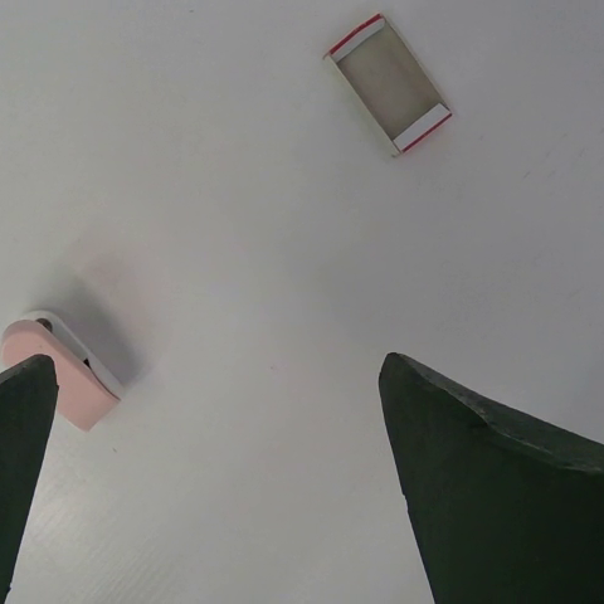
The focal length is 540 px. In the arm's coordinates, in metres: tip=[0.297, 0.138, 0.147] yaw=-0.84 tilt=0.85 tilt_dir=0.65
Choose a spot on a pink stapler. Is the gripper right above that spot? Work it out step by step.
Pink stapler: pixel (39, 334)
Going straight down, the gripper lands at: (193, 321)
Offset right in the image ≈ -0.071 m
Offset up in the image ≈ -0.002 m
Image right, in the arm's axes = (cos(yaw), sin(yaw)) = (cos(-0.84), sin(-0.84)) = (0.667, -0.745)
Image up, in the arm's axes = (-sin(yaw), cos(yaw)) = (0.745, 0.667)
Move = offset right × image right + offset up × image up = -0.071 × (0.667, -0.745) + (-0.002) × (0.745, 0.667) = (-0.049, 0.052) m
Goal = tip + move = (0.297, 0.138) + (-0.049, 0.052) = (0.248, 0.190) m
Length of the move = √((-0.049)² + 0.052²) = 0.071 m
Lined up (within 0.02 m)? 0.071 ≥ 0.02, so no
